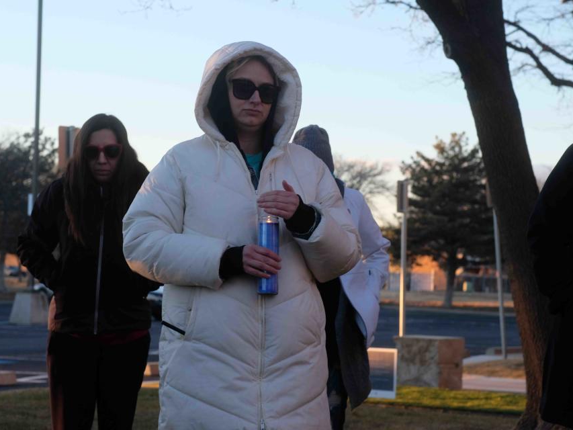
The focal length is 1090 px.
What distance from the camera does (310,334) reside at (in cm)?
334

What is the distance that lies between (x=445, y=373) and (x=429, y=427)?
415 centimetres

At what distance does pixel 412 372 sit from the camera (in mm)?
13131

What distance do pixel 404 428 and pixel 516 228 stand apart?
190 cm

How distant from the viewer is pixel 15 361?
15388 mm

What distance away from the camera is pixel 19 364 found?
14.9 m

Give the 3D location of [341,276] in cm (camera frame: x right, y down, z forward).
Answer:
(24, 27, 481)

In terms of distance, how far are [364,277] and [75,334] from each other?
1.33 metres

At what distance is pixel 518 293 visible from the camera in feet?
27.3

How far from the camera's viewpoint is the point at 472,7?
27.0ft

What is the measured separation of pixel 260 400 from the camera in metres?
3.19

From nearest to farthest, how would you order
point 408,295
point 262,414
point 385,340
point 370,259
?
point 262,414
point 370,259
point 385,340
point 408,295

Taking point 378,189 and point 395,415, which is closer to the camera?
point 395,415

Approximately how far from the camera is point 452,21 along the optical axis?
8.18 meters

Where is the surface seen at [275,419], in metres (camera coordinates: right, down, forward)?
(-0.03, 0.60, 3.19)

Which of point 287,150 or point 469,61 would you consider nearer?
point 287,150

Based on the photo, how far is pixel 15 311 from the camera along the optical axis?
2530 cm

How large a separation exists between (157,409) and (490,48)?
13.6ft

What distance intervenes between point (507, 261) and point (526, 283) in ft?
1.05

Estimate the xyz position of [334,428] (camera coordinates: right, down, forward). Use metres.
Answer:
(0.22, 0.98, 5.00)

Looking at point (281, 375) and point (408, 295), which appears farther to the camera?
point (408, 295)

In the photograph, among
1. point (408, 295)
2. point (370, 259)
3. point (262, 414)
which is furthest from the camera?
point (408, 295)

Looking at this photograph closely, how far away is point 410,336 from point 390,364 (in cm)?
366
